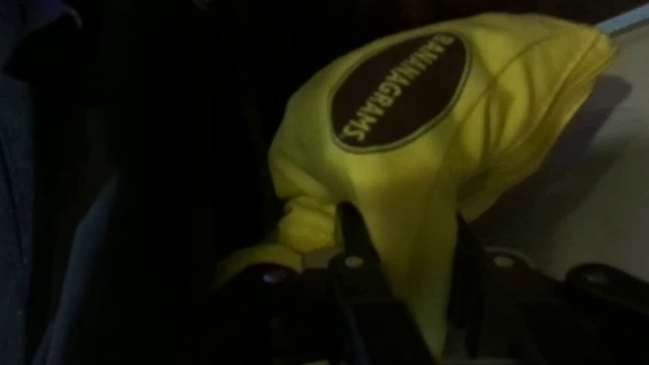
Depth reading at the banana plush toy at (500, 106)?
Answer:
14.8 cm
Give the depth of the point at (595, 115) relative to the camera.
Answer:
25.5 cm
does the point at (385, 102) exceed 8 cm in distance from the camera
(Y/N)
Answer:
Y
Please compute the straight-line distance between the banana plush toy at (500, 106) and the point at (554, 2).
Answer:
12.5 cm
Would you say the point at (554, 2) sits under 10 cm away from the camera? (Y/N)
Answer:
N
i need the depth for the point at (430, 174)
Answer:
13.9 cm
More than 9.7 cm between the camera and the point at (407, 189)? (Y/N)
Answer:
Y
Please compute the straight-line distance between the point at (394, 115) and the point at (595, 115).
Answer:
15.2 cm
